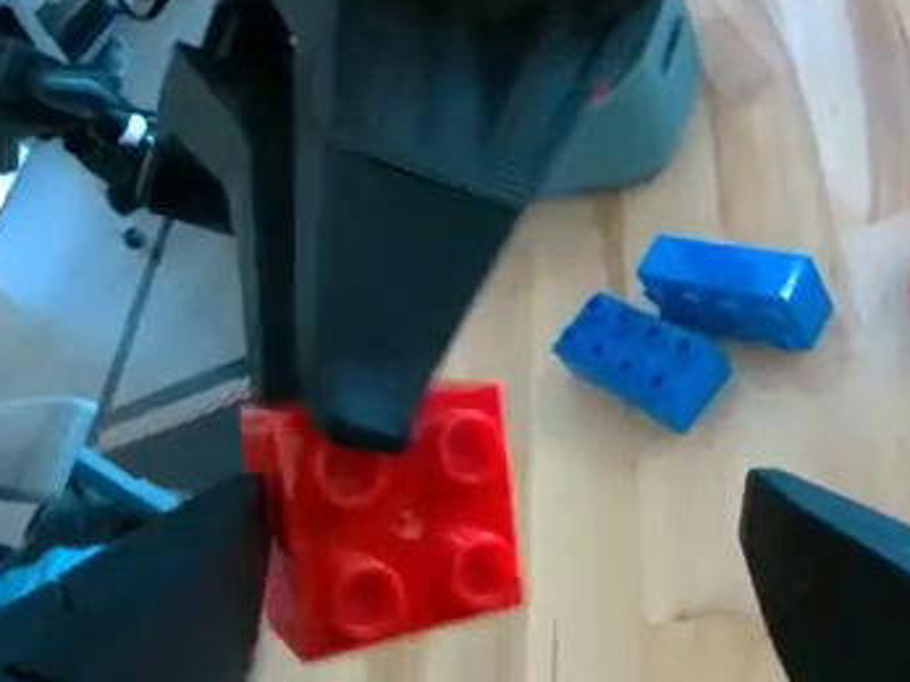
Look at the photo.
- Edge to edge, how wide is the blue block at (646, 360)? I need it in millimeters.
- It's about 31 mm across.
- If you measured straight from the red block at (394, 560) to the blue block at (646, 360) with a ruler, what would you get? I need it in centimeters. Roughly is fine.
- Straight line: 23 cm.
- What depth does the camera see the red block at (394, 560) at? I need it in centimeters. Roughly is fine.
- About 10 cm from the camera.
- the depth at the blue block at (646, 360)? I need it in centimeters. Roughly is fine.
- I'd estimate 32 cm.
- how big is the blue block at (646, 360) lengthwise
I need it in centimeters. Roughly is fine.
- 6 cm, roughly.
